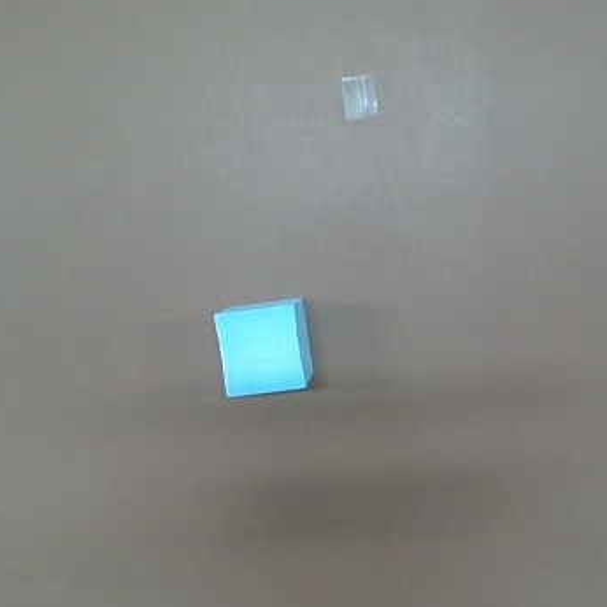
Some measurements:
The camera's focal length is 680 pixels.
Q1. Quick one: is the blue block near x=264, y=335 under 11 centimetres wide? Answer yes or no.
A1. Yes.

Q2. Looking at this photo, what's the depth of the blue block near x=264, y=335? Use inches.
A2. 19.0 inches.

